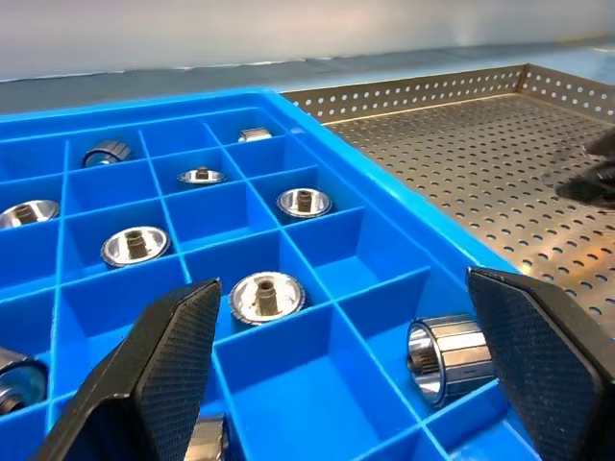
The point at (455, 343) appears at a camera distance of 5.6 inches.
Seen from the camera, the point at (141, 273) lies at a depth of 6.9 inches.
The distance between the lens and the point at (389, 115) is 19.3 inches.
